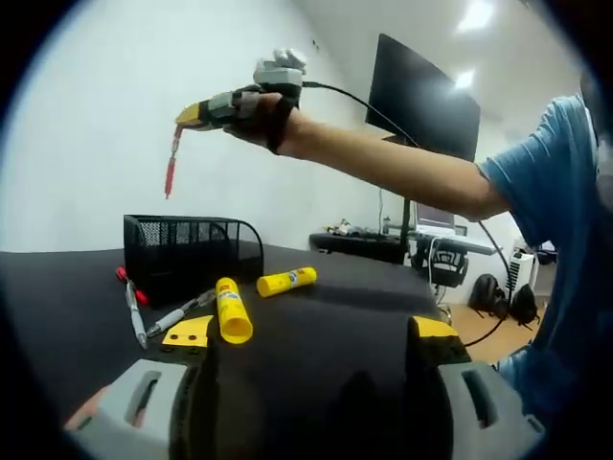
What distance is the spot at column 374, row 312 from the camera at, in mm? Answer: It's roughly 245 mm from the lens.
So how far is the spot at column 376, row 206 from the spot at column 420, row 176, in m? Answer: Roughly 2.195 m.
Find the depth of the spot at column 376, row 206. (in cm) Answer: Roughly 230.5 cm from the viewpoint.
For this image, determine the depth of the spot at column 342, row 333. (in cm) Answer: Close to 19.4 cm.
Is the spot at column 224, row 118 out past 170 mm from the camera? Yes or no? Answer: yes
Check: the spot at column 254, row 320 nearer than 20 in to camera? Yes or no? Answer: yes
